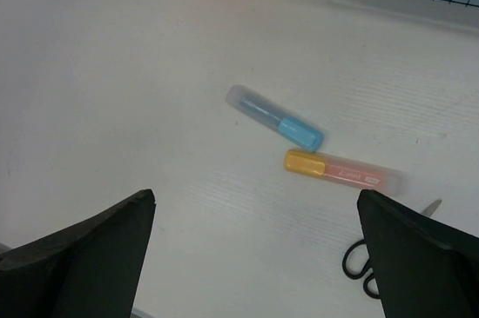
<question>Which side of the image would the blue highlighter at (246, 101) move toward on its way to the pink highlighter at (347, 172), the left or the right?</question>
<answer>right</answer>
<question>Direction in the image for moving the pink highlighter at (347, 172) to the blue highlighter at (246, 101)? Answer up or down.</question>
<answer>up</answer>
